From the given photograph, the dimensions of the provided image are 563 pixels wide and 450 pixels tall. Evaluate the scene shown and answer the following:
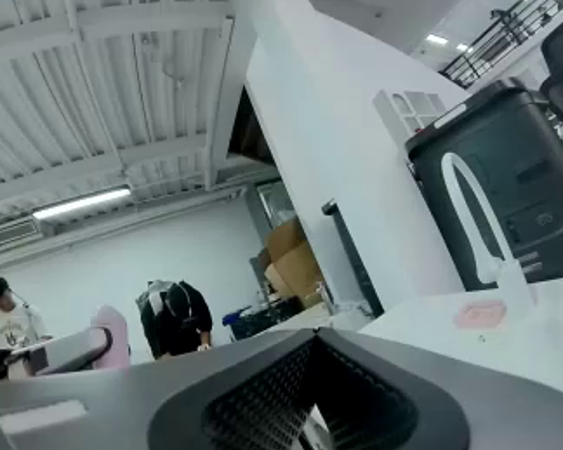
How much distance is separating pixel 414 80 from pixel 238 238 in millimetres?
3298

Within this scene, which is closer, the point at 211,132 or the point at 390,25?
the point at 211,132

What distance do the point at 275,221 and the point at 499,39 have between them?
5474mm

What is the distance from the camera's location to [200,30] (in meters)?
1.644

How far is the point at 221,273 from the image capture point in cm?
392.9

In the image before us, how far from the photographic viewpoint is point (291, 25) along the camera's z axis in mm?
974

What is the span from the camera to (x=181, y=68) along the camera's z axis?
6.373ft

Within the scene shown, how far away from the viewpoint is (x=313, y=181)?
1697mm

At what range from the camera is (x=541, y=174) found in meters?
0.571

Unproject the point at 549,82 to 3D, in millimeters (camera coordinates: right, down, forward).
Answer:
(1066, -560, 628)

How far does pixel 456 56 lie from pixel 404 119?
14.137 feet

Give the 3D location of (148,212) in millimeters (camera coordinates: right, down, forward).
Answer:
(-1995, -156, 3803)

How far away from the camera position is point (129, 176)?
3.080 m

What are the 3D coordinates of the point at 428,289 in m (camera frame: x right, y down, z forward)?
(0.494, 0.230, 0.802)

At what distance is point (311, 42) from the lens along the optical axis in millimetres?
971

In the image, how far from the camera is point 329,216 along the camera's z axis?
1658 mm

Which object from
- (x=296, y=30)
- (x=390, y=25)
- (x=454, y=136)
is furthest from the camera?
(x=390, y=25)

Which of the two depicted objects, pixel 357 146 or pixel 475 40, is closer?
pixel 357 146

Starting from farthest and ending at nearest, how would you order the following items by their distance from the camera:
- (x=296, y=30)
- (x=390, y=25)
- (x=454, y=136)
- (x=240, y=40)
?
1. (x=390, y=25)
2. (x=240, y=40)
3. (x=296, y=30)
4. (x=454, y=136)

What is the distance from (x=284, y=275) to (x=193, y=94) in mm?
1849

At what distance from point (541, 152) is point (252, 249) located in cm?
380.3

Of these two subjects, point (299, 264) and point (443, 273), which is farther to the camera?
point (299, 264)

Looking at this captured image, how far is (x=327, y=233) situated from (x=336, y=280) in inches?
12.71
